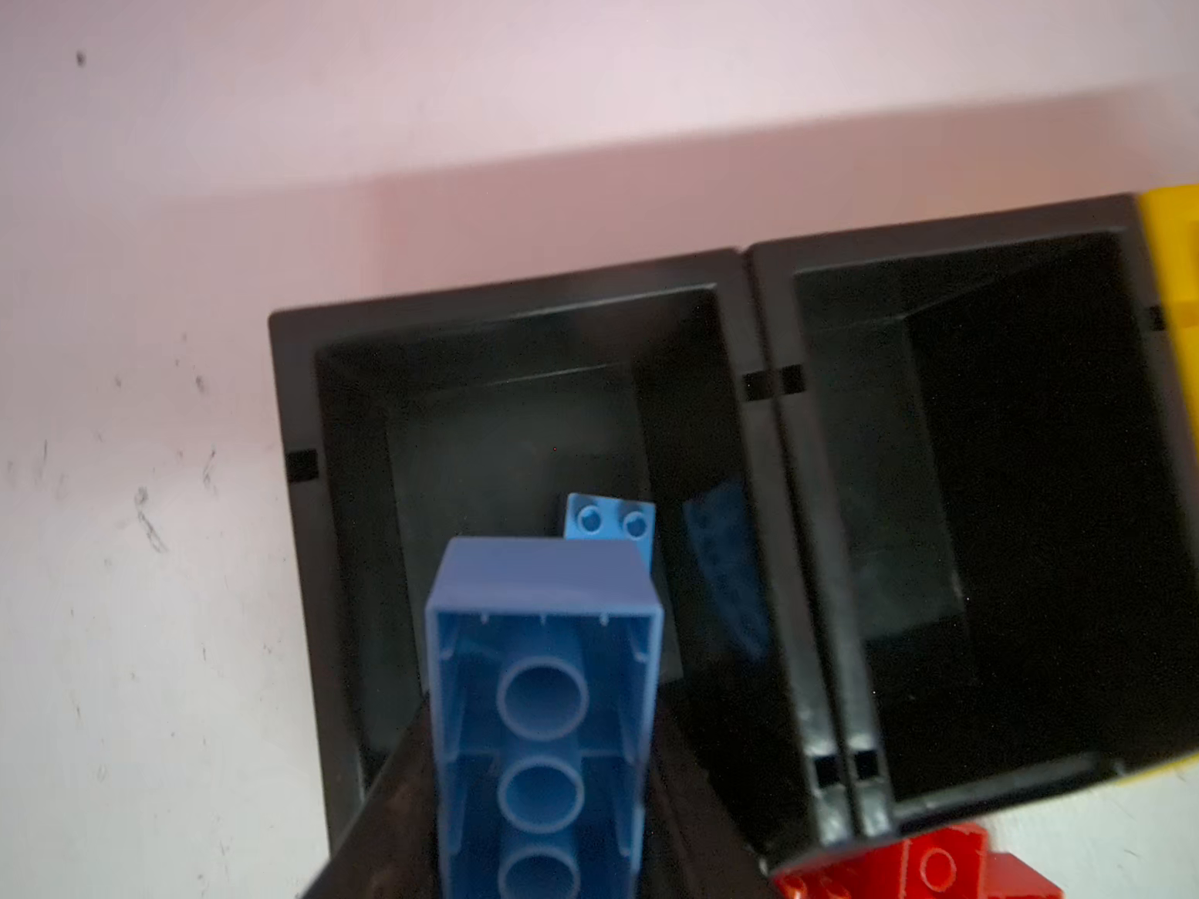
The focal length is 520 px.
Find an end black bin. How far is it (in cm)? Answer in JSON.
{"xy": [1028, 604], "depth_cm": 18.1}
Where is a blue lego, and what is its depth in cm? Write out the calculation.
Location: (601, 518)
Edge pixels: (564, 525), (652, 537)
Span in pixels = sqrt((652 - 564)^2 + (537 - 525)^2) = 89 px
Physical span: about 3.2 cm
Depth = focal length * physical span / span in pixels = 520 * 3.2 / 89 = 18.7 cm
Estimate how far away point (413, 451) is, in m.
0.198
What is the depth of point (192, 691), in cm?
18.6
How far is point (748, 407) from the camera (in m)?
0.133
